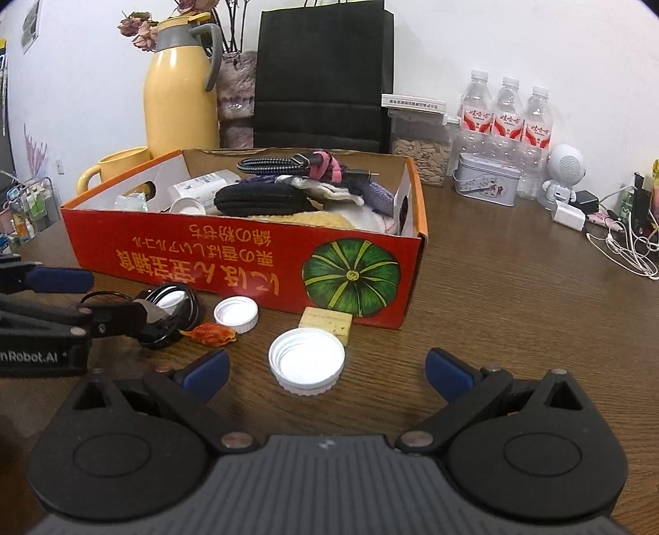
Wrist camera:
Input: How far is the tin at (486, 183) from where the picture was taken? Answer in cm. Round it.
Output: Roughly 43 centimeters
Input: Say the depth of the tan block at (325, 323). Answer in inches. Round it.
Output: Roughly 7 inches
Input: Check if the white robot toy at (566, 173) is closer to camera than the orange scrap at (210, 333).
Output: No
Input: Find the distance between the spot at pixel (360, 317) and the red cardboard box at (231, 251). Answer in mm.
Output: Roughly 94 millimeters
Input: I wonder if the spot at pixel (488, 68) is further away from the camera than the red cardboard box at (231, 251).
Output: Yes
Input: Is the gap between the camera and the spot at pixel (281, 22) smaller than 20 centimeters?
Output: No
